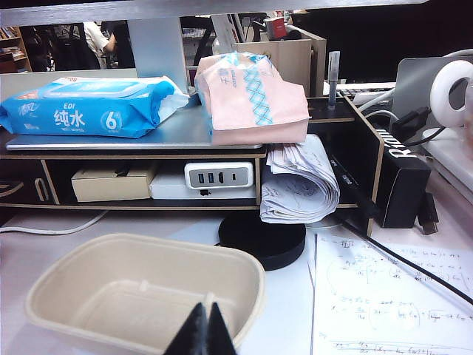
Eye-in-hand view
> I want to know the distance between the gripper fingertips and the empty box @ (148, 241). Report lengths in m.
0.248m
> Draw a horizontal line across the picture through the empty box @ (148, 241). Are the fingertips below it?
yes
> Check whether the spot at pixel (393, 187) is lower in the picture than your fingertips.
no
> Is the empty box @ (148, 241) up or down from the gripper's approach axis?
down
